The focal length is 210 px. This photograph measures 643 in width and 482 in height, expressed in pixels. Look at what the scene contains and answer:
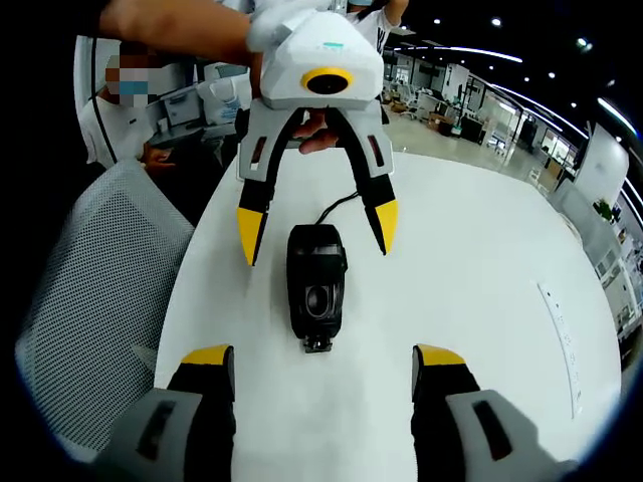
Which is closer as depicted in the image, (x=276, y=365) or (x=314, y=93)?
(x=314, y=93)

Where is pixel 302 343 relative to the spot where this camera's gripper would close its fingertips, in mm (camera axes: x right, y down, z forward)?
(-25, 29, 62)

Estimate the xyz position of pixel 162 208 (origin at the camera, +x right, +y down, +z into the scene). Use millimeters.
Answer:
(-234, -58, 237)

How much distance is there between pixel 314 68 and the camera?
0.299 ft

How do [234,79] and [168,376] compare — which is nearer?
[168,376]

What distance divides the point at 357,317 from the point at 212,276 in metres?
0.174

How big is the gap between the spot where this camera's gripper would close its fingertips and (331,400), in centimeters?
7.6

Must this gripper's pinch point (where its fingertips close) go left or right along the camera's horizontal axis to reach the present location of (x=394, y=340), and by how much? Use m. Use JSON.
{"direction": "right", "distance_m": 0.066}

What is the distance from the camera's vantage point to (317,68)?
3.58 inches

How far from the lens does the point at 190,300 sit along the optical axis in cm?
20.6

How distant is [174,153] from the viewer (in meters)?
0.605

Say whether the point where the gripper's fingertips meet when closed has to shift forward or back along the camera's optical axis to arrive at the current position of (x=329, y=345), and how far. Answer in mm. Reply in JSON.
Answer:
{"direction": "forward", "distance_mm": 53}

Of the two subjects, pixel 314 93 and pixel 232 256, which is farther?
pixel 232 256

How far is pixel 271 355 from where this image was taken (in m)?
0.177

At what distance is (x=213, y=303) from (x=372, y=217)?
0.188 metres

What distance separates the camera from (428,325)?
202 millimetres

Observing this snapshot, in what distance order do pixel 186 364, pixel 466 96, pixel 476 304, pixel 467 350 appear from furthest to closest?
pixel 466 96 > pixel 476 304 > pixel 467 350 > pixel 186 364

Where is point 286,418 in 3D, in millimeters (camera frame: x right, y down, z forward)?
(-33, 146, 138)

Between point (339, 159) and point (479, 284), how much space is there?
0.376 meters

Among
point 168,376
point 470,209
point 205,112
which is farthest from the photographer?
point 205,112

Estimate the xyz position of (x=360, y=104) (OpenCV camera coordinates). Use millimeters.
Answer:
(26, -105, 127)

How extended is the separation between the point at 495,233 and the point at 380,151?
0.336 m

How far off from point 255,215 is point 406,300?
181 millimetres

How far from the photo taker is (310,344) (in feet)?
0.583

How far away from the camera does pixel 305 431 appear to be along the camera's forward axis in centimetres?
13.1

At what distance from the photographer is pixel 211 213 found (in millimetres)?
309

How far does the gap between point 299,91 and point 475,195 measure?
0.479m
